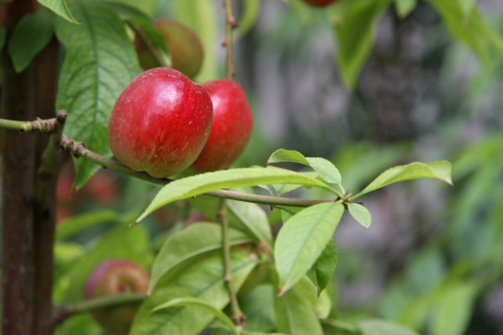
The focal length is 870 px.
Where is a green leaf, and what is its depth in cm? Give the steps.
Location: (227, 182)
Opposite edges: (136, 220), (325, 184)
Apparent span = sqrt((325 - 136)^2 + (220 - 184)^2) = 192 px
Physical span ≈ 11.0 cm
Distance from the camera = focal length * physical span / apparent span = 870 * 11.0 / 192 = 49.8 cm
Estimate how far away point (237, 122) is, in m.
0.658
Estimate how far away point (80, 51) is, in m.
0.671
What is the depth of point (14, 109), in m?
0.729
